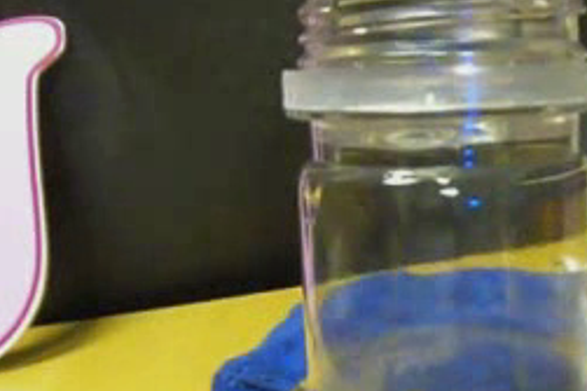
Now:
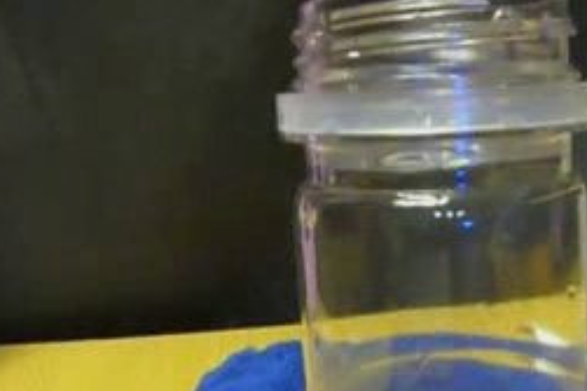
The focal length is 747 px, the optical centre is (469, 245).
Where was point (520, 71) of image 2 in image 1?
moved
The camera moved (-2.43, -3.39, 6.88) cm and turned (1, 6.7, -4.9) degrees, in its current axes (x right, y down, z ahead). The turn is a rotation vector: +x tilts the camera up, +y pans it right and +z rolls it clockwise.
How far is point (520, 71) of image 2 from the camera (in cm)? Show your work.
Match in image 1: it moved, so can't triangulate
Depth by eye ≈ 7.4 cm
